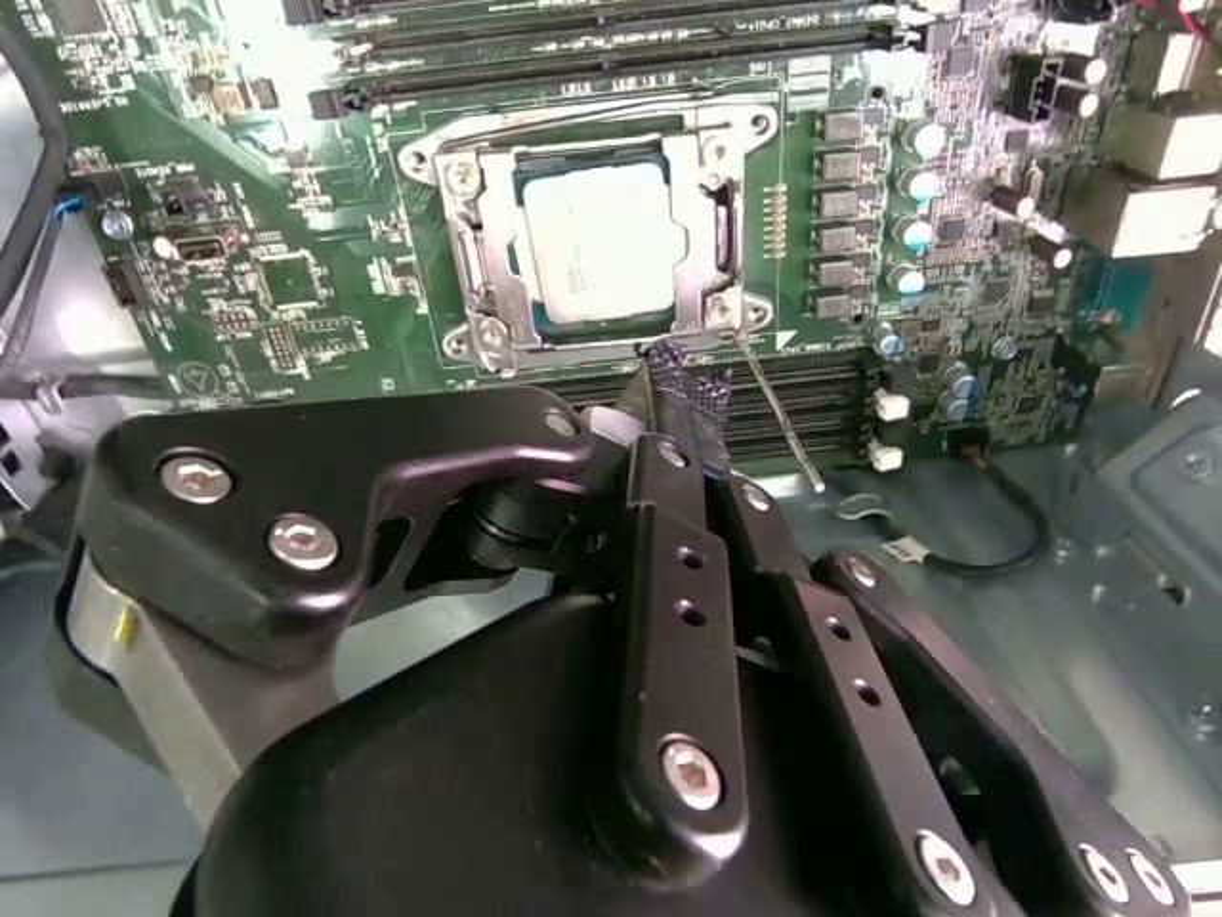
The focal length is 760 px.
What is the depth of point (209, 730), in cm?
6.4
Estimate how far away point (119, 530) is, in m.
0.07
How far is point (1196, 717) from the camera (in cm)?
17.6
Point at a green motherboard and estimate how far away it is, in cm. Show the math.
Location: (354, 199)
Endpoints: (94, 231), (1060, 231)
Apparent size = 1060 - 94 = 966 px
True size ~ 28.1 cm
Depth = focal length * true size / apparent size = 760 * 28.1 / 966 = 22.1 cm
